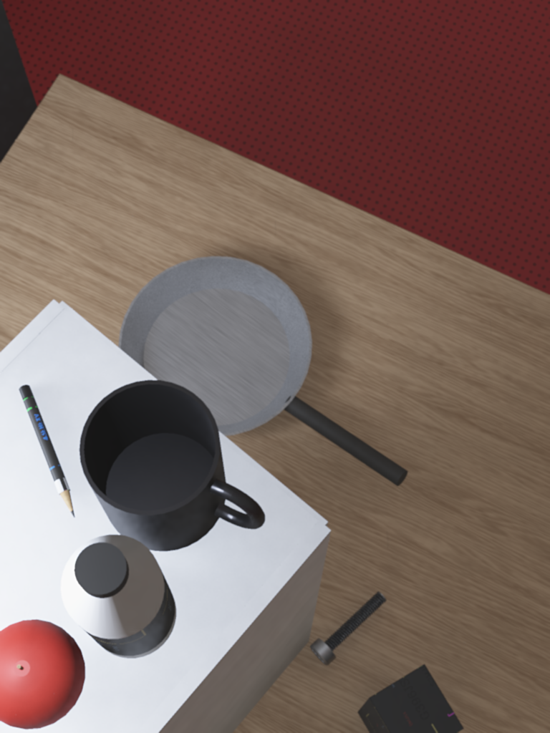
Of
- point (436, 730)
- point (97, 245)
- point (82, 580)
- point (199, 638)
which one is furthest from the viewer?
point (97, 245)

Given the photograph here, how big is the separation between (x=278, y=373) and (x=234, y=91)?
107.6 centimetres

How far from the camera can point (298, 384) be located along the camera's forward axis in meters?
1.512

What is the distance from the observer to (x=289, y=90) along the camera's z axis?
2473 millimetres

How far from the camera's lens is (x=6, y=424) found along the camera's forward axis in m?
0.908

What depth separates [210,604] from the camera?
863 millimetres

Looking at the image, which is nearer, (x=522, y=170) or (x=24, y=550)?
(x=24, y=550)

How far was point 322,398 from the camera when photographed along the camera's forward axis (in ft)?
5.086

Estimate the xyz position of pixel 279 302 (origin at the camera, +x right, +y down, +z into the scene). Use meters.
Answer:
(0.006, -0.082, 1.571)

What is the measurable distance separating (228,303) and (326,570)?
0.366 meters

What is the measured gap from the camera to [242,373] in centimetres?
155.7

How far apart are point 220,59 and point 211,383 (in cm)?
114.3

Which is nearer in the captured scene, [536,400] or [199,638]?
[199,638]

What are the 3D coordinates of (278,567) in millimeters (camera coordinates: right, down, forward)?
(3, 142, 872)

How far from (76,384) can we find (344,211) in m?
0.791

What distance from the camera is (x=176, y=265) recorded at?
1563 mm

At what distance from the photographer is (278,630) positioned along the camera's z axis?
1060 millimetres
